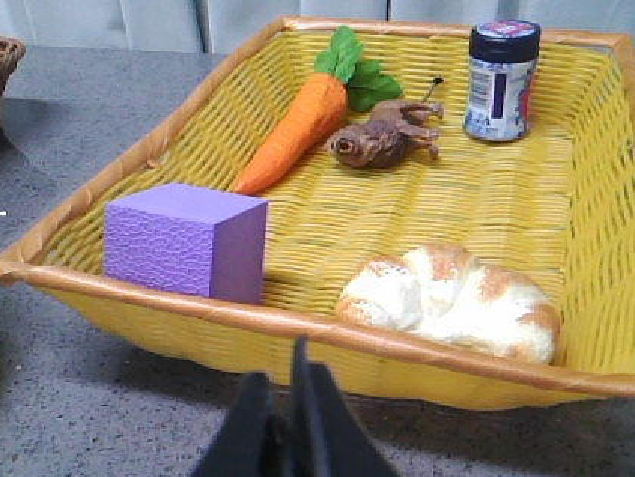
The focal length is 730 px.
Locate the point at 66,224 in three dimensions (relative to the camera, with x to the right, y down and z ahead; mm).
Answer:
(-128, -7, 372)

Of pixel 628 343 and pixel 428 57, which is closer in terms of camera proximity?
pixel 628 343

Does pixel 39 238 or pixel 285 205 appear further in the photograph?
pixel 285 205

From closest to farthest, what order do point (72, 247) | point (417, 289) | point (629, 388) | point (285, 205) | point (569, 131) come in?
1. point (629, 388)
2. point (417, 289)
3. point (72, 247)
4. point (285, 205)
5. point (569, 131)

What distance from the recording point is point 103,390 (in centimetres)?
37.0

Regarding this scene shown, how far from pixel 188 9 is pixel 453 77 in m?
0.307

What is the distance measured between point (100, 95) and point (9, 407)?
16.27 inches

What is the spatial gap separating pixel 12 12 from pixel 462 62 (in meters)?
0.507

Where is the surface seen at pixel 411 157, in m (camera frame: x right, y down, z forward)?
(0.069, -0.060, 0.545)

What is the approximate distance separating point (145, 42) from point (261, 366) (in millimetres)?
546

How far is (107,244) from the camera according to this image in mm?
352

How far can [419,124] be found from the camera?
1.804 ft

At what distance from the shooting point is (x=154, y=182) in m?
0.441

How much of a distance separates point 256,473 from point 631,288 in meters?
0.291

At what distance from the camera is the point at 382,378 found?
314 millimetres

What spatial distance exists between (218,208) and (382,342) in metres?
0.113

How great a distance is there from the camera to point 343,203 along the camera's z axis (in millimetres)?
496

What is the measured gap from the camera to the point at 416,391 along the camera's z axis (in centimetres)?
32.1

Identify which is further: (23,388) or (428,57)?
(428,57)

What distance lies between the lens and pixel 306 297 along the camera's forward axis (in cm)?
41.1

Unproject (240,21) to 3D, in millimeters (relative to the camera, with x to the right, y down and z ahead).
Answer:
(-80, -223, 753)

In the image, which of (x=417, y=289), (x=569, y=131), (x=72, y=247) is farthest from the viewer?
(x=569, y=131)

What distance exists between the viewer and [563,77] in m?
0.572
